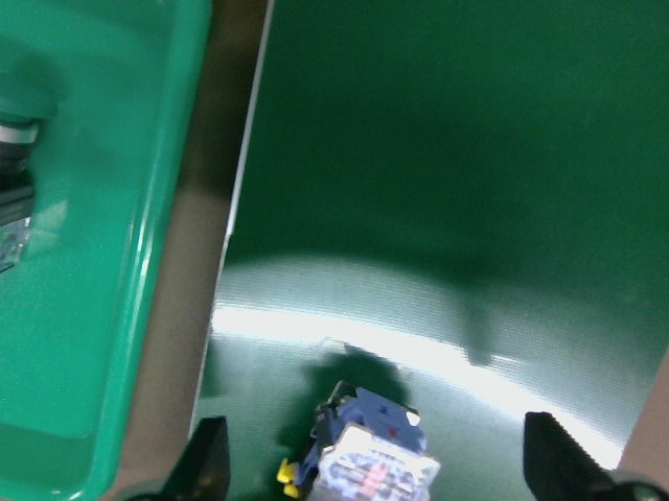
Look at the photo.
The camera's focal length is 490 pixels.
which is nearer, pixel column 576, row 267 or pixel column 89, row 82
Pixel column 576, row 267.

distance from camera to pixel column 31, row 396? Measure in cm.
23.5 cm.

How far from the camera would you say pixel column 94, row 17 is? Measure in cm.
19.1 cm.

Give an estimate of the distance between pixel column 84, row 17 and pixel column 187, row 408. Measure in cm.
18.0 cm.

